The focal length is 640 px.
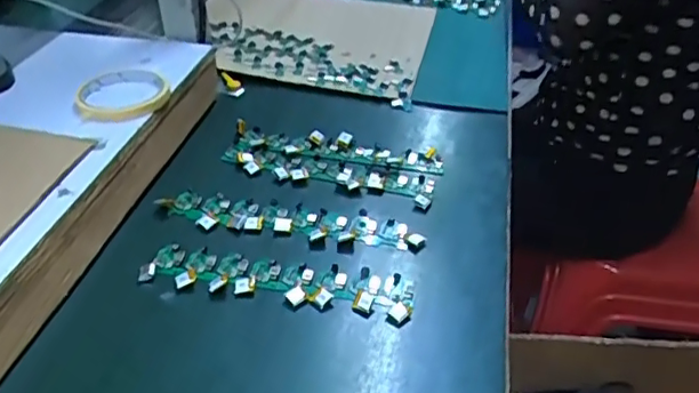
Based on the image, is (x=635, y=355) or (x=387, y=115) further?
(x=387, y=115)

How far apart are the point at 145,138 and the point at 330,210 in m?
0.19

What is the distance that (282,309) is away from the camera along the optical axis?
51.6 cm

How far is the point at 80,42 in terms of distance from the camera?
74.9 centimetres

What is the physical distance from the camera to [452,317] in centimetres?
50.3

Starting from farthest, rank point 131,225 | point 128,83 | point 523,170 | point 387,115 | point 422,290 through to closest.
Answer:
point 523,170
point 387,115
point 128,83
point 131,225
point 422,290

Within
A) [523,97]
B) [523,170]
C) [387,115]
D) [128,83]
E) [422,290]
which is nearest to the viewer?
[422,290]

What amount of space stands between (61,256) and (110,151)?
10.7 centimetres

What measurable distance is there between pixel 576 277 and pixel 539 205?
126 millimetres

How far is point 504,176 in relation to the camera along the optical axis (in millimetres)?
664

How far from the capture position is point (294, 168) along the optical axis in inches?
26.16

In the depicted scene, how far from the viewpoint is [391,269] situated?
54.4 cm

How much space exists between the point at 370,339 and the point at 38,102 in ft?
1.38

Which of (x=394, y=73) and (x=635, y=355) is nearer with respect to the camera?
(x=635, y=355)

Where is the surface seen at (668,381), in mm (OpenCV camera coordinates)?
(343, 198, 688)

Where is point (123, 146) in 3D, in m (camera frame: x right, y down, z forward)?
(-0.201, -0.044, 0.569)

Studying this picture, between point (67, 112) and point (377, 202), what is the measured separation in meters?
0.31

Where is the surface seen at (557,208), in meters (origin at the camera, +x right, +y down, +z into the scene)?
(0.293, 0.017, 0.898)

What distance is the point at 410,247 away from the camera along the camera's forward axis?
0.57m

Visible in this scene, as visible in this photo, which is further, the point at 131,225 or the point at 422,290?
the point at 131,225

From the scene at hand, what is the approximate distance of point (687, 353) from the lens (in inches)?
26.25

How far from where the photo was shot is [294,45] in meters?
0.90

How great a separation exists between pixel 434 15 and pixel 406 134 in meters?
0.40
